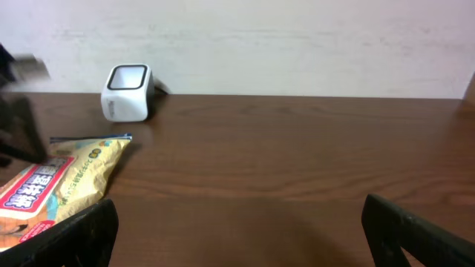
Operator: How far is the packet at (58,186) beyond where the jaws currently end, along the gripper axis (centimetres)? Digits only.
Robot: 16.3
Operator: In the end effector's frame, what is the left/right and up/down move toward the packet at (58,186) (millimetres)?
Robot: left 217, down 109
